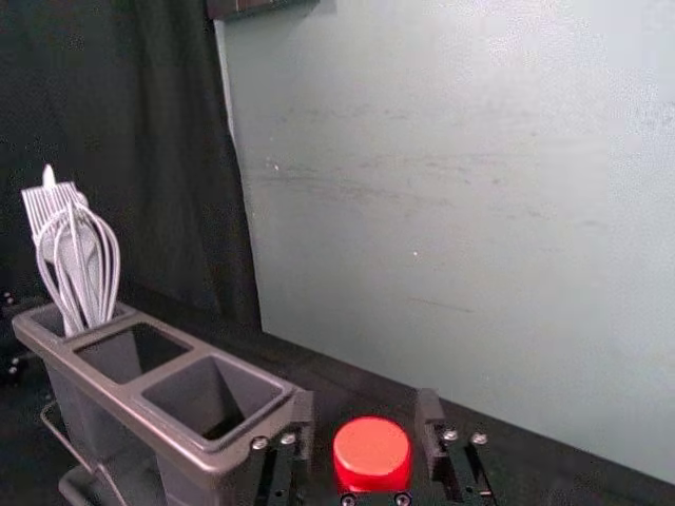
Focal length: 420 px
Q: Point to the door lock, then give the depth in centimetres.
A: Not in this picture
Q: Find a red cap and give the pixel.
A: [371, 453]
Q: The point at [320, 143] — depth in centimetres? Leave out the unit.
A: 79.5
